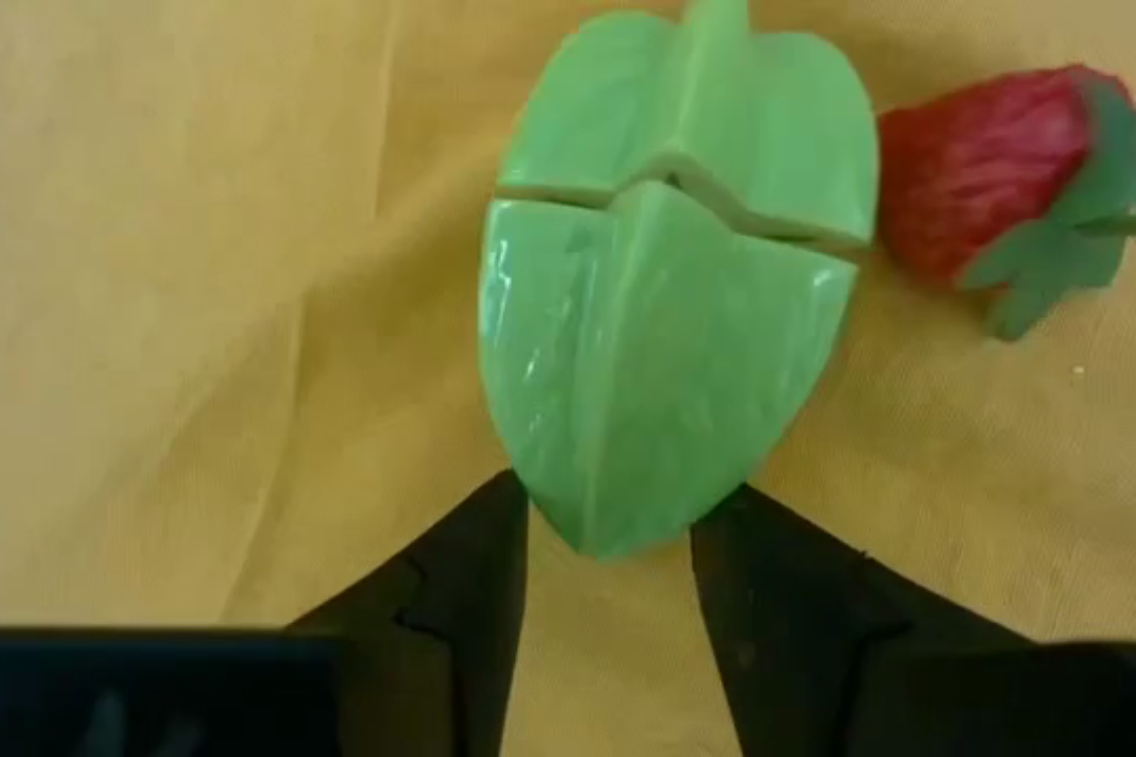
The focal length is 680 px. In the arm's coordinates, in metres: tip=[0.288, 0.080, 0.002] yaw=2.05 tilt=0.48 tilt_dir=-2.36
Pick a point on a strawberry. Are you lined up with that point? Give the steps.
Strawberry: at (987, 169)
Spot straight below the gripper: (614, 504)
Offset right in the image ≈ 0.052 m
Offset up in the image ≈ 0.045 m
Image right, in the arm's axes = (cos(yaw), sin(yaw)) = (cos(2.05), sin(2.05)) = (-0.461, 0.887)
Image up, in the arm's axes = (-sin(yaw), cos(yaw)) = (-0.887, -0.461)
Move = offset right · image right + offset up · image up = 0.052 · (-0.461, 0.887) + 0.045 · (-0.887, -0.461) = (-0.064, 0.025) m
Goal = tip + move = (0.288, 0.080) + (-0.064, 0.025) = (0.224, 0.105) m
Distance to move = √((-0.064)² + 0.025²) = 0.069 m
Lined up (within 0.02 m)? 0.069 ≥ 0.02, so no
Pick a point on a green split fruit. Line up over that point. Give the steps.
Green split fruit: at (672, 284)
Spot straight below the gripper: (614, 504)
Offset right in the image ≈ 0.010 m
Offset up in the image ≈ 0.028 m
Image right, in the arm's axes = (cos(yaw), sin(yaw)) = (cos(2.05), sin(2.05)) = (-0.461, 0.887)
Image up, in the arm's axes = (-sin(yaw), cos(yaw)) = (-0.887, -0.461)
Move = offset right · image right + offset up · image up = 0.010 · (-0.461, 0.887) + 0.028 · (-0.887, -0.461) = (-0.029, -0.004) m
Goal = tip + move = (0.288, 0.080) + (-0.029, -0.004) = (0.259, 0.076) m
Distance to move = √((-0.029)² + (-0.004)²) = 0.029 m
Lined up before moving (within 0.02 m)? 0.029 ≥ 0.02, so no
